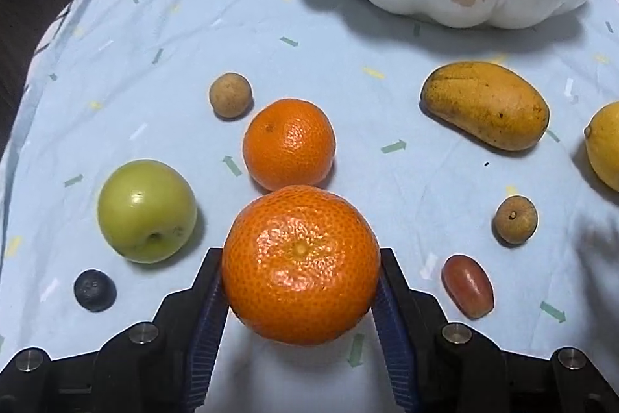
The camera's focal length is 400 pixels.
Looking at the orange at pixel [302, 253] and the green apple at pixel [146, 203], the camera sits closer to the orange.
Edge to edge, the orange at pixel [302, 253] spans 40 millimeters.
